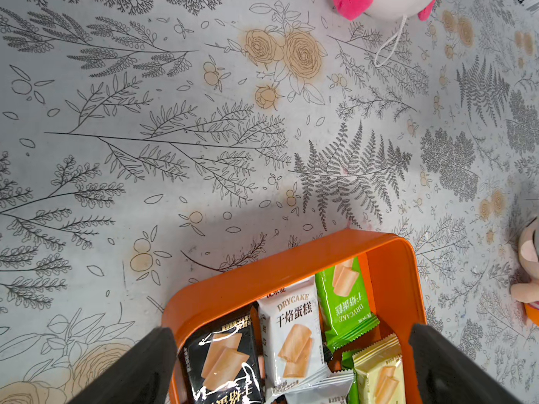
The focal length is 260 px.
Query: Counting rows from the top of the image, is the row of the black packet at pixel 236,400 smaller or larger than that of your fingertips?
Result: larger
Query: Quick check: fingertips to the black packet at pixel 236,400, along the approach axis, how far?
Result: 2.4 centimeters
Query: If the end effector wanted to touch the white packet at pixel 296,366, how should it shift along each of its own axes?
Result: 0.6 centimeters to the right, 9.0 centimeters down, 4.3 centimeters forward
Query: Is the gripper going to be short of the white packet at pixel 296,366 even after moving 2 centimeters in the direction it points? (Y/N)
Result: Y
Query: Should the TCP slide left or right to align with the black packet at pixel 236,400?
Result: left
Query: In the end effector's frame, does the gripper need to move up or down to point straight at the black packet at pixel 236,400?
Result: down
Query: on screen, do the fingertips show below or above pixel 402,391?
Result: above
